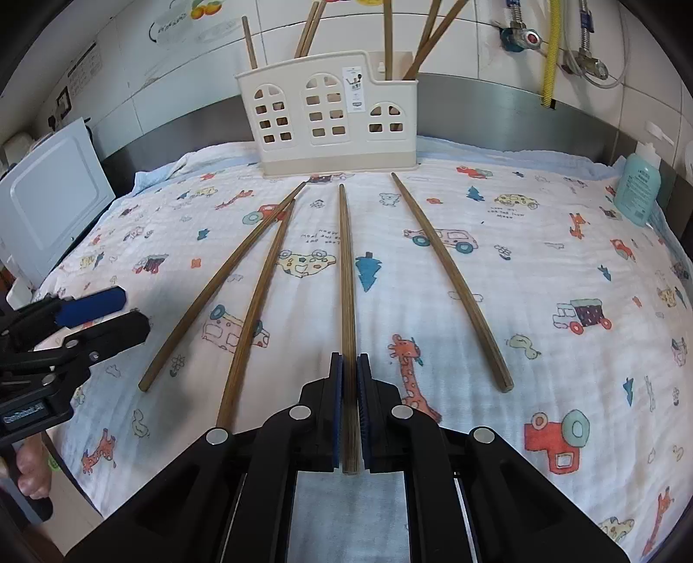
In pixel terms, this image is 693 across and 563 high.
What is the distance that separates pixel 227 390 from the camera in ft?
0.40

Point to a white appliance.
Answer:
(47, 203)

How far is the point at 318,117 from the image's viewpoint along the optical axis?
23.5 cm

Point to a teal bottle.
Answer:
(639, 190)

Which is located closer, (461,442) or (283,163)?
(461,442)

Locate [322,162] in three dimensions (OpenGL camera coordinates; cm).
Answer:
(-2.7, 15.1, -27.8)

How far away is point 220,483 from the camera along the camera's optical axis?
52 millimetres

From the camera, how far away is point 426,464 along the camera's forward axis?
5.6cm

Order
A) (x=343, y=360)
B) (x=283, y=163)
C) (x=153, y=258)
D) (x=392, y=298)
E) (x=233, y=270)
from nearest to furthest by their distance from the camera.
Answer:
(x=343, y=360) → (x=392, y=298) → (x=233, y=270) → (x=153, y=258) → (x=283, y=163)

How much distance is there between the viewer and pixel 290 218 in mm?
227

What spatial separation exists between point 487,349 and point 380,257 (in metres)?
0.09

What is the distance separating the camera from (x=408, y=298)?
0.15m

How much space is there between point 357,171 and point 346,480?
284 mm

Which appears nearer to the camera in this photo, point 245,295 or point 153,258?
point 245,295

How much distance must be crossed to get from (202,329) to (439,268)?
0.16 m

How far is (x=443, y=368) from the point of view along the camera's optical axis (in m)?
0.12

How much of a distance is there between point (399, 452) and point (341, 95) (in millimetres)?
287

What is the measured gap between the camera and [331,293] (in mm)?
163

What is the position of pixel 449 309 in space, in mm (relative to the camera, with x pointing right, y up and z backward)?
(60, -9, -147)
